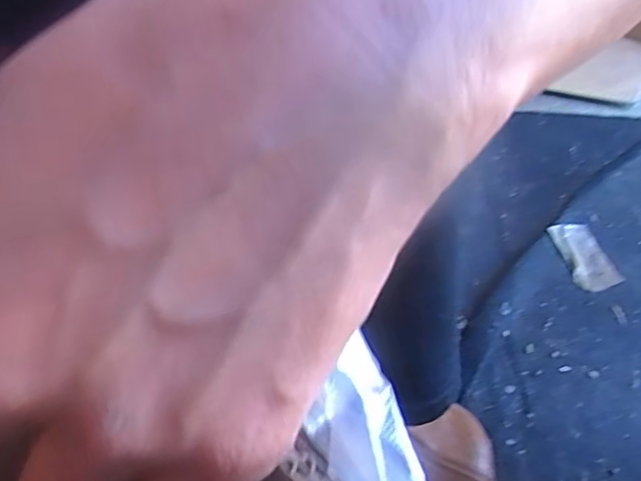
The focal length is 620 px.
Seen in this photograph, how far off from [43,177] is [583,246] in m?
0.556

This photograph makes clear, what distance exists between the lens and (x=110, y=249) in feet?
0.287

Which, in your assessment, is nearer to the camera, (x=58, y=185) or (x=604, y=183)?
(x=58, y=185)

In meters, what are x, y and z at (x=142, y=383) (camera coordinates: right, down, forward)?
(-0.026, 0.021, 0.093)

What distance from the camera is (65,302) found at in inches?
3.46

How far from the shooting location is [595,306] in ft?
1.730

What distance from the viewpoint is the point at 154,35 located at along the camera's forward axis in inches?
3.44

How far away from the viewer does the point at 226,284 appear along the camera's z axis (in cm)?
9.2

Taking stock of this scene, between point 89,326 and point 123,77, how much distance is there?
35 mm

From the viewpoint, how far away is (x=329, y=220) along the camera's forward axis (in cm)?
9.2

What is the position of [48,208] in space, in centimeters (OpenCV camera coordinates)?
(-3.7, -0.4, 8.7)

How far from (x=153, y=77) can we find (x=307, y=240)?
3.1 cm

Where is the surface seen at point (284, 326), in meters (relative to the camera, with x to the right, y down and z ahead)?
(-0.005, 0.013, 0.095)

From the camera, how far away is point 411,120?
90 millimetres

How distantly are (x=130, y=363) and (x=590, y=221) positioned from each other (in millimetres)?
571

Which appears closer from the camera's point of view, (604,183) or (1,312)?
(1,312)

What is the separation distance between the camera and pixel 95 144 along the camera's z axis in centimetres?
8.7

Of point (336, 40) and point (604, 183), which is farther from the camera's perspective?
point (604, 183)

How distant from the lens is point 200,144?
87 millimetres

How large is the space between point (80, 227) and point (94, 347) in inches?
0.67
